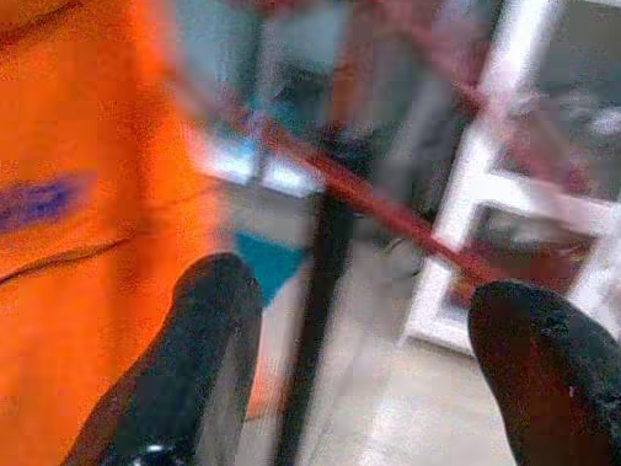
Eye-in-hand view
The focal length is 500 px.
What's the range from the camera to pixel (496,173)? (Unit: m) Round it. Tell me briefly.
About 0.89 meters.
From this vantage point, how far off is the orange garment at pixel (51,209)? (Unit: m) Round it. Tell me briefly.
0.30 meters from the camera.
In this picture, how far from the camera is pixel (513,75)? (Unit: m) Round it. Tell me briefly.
0.83 meters from the camera.
